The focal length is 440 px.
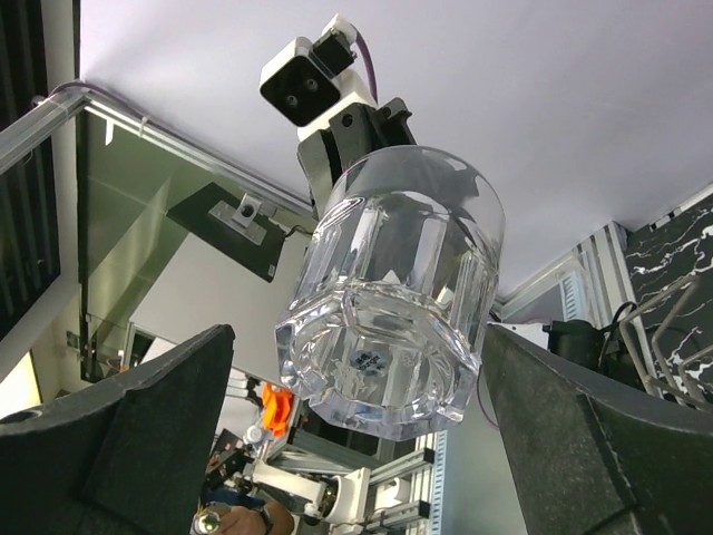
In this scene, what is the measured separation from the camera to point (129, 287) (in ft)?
13.958

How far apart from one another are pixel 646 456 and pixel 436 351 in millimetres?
64

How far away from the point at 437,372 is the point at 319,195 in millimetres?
162

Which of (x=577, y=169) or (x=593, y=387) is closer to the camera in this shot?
(x=593, y=387)

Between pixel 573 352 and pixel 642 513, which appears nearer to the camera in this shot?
pixel 642 513

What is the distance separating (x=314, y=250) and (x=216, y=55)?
0.645m

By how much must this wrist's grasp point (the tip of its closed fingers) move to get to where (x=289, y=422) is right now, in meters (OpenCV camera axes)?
(-0.386, 0.793, 2.200)

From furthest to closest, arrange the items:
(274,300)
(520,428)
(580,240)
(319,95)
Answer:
(274,300) > (580,240) > (319,95) > (520,428)

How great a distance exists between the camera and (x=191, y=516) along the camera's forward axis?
0.369 feet

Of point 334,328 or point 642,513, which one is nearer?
point 642,513

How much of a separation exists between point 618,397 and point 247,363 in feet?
7.599

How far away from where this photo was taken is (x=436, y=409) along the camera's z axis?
132 millimetres

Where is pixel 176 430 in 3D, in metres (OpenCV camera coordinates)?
(-0.044, 0.038, 0.103)

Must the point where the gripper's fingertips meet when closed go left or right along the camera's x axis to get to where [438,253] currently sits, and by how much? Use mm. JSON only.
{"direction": "right", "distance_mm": 26}

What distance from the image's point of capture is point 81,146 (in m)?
2.985

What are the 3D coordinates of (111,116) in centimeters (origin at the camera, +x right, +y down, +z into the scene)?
(-44.6, -27.9, 77.5)

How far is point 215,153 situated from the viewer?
0.817m

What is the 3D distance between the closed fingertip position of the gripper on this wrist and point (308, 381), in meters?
0.024

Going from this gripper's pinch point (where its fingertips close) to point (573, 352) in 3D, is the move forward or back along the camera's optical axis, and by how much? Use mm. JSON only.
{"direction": "forward", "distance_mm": 382}

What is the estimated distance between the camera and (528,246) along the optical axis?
84.6 cm

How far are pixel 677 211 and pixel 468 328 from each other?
27.58 inches

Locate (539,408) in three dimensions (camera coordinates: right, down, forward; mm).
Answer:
(41, 31, 100)

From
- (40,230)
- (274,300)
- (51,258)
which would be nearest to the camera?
(274,300)

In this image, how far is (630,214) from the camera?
0.744 m

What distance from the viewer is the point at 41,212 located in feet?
10.882

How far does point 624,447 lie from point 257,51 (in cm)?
71.2

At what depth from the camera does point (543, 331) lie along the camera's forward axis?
0.562 metres
